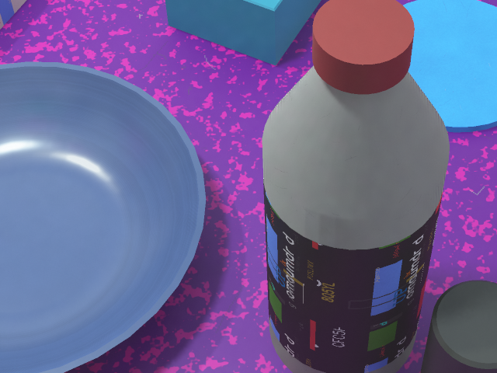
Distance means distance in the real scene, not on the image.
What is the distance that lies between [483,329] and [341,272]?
5.4cm

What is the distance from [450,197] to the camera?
504mm

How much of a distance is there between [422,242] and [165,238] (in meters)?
0.140

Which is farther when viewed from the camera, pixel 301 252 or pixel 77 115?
pixel 77 115

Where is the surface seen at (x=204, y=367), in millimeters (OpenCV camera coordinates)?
(-18, 76, 457)

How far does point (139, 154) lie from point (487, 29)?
0.633 ft

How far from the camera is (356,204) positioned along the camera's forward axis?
346 millimetres

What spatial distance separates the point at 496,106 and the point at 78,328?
0.745 feet

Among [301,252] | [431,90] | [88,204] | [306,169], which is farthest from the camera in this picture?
[431,90]

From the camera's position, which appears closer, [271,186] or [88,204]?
[271,186]

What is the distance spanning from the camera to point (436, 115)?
1.186 feet

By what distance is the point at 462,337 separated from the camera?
1.240ft

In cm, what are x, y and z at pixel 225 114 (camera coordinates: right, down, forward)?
(-1.1, -3.5, 53.9)

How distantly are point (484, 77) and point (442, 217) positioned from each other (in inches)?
3.38

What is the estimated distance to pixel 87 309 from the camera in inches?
18.50

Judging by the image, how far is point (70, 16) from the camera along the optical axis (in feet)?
1.911

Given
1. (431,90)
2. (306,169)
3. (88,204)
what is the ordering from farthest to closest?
(431,90)
(88,204)
(306,169)

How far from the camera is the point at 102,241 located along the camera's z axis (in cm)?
49.2

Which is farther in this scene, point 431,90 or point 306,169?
point 431,90

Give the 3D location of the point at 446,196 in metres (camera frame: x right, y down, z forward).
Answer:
(0.092, 0.004, 0.505)

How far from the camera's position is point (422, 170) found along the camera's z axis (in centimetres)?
34.8

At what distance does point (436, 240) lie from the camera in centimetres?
49.1

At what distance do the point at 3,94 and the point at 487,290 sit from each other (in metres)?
0.257
